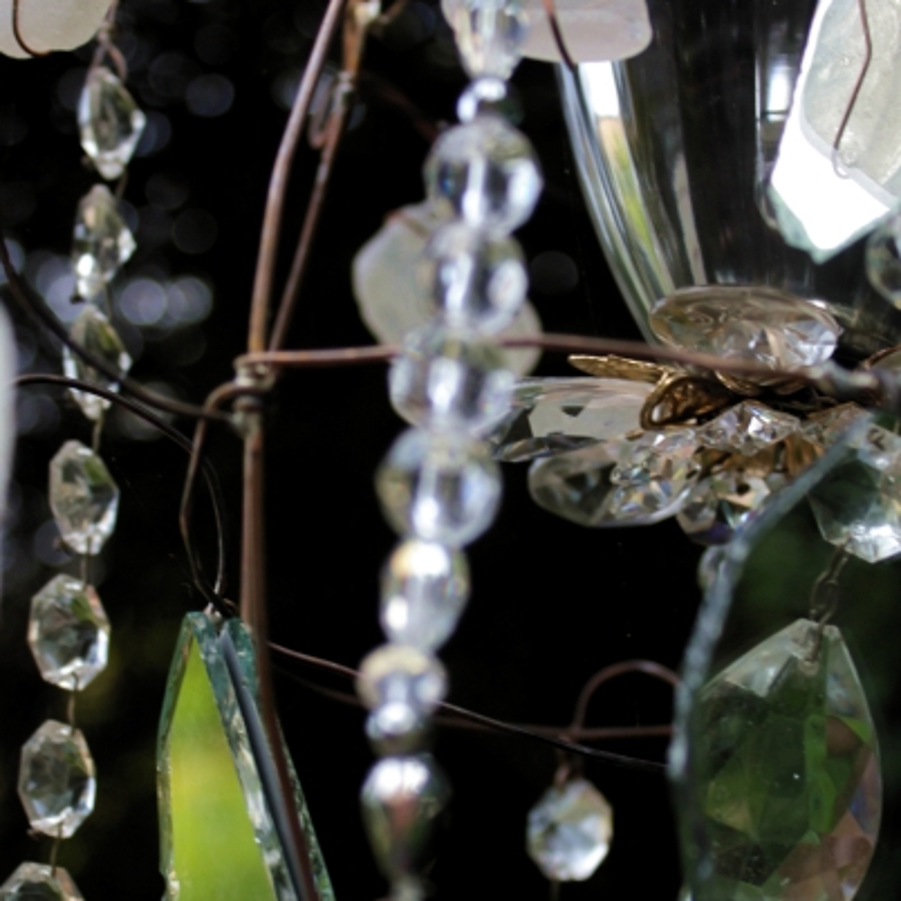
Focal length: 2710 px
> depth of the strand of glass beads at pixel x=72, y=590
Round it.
About 35 cm from the camera.
